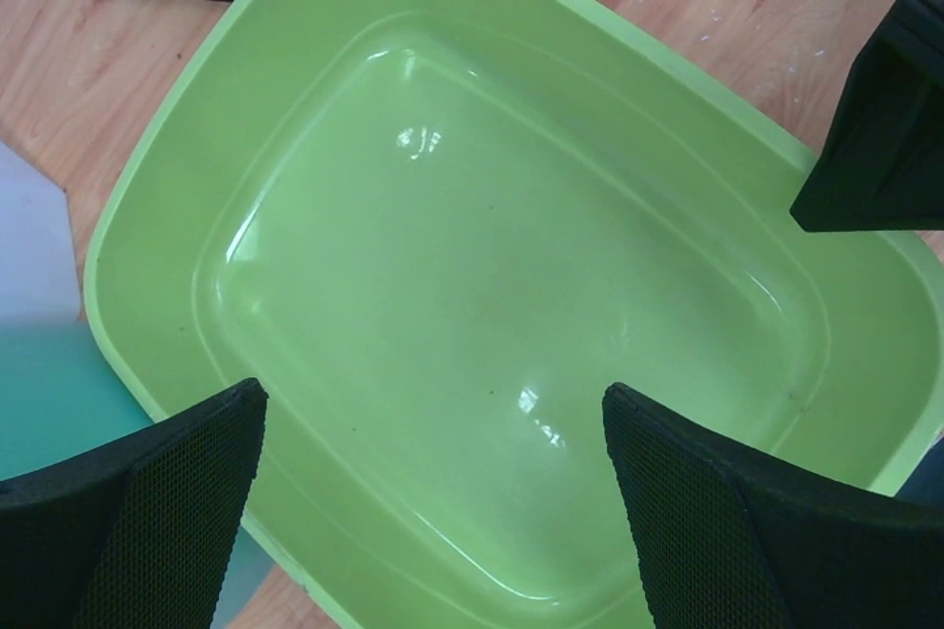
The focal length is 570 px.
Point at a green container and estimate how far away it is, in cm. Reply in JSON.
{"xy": [446, 223], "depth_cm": 33.1}
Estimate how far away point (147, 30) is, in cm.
39.1
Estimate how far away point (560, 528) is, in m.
0.311
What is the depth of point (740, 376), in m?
0.288
